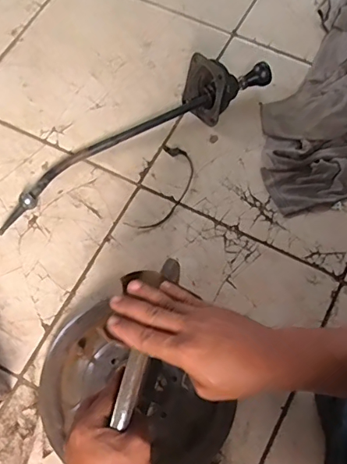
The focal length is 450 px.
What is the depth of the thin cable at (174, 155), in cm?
86.4
